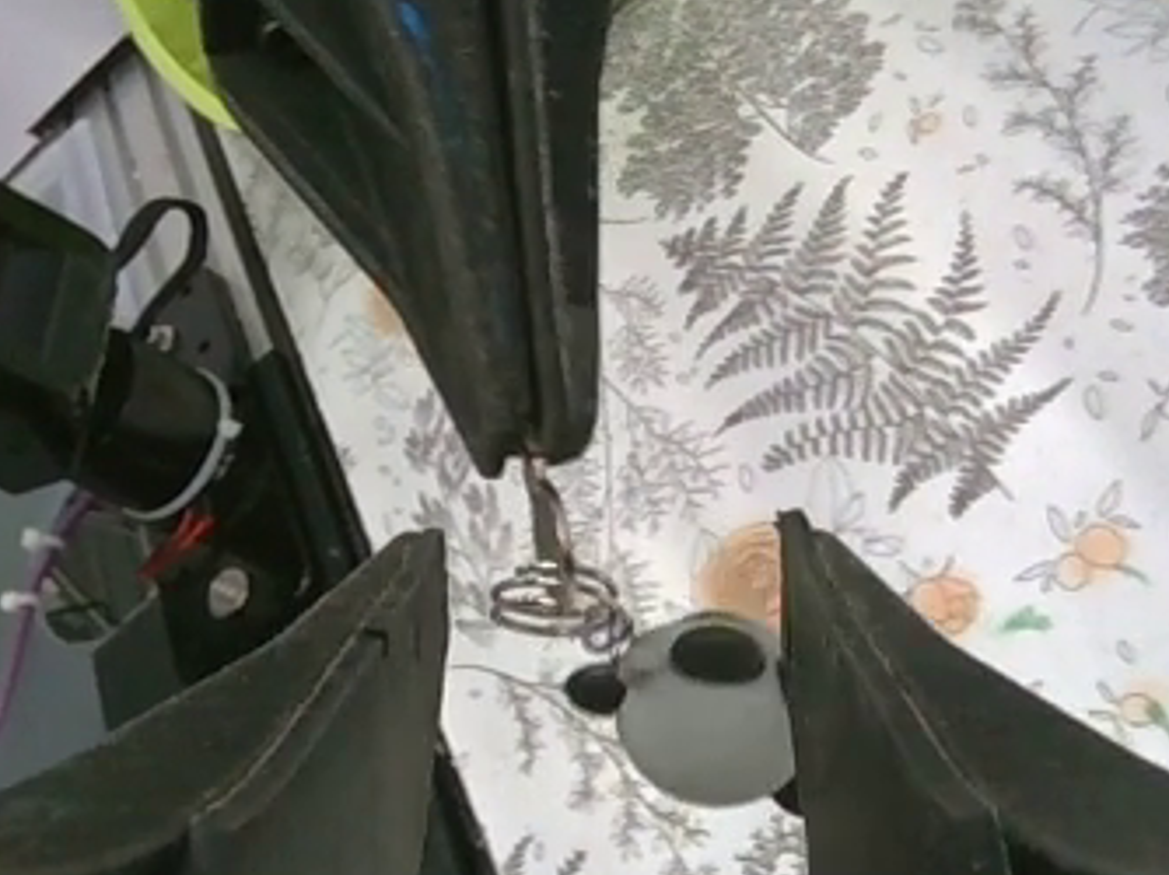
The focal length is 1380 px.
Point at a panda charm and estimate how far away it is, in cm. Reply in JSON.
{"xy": [691, 691], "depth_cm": 17.2}
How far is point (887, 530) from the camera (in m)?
0.389
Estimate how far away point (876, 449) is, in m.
0.402
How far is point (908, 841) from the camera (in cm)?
8.3
